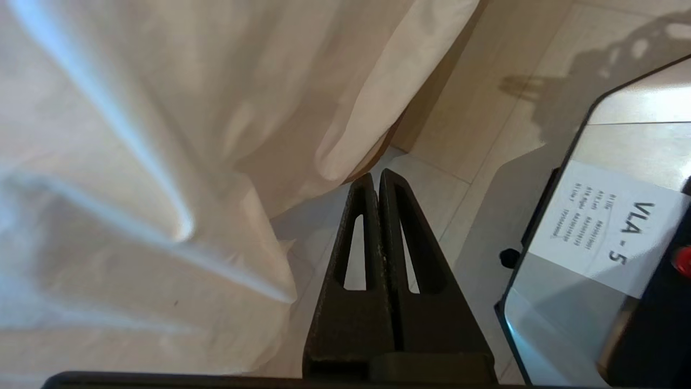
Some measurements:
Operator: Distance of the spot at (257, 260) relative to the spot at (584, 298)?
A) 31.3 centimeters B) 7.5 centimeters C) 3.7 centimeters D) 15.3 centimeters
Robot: A
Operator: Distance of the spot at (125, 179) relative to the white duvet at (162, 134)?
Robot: 2.3 centimeters.
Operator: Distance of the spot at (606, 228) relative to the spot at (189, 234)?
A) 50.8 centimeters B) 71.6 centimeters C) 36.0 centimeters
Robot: C
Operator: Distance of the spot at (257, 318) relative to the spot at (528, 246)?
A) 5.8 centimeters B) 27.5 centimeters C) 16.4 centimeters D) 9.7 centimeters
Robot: B
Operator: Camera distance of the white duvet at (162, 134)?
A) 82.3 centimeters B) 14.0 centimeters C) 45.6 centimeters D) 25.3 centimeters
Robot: B
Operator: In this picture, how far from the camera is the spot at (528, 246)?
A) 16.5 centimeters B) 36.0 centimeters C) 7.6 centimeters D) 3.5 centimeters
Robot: B
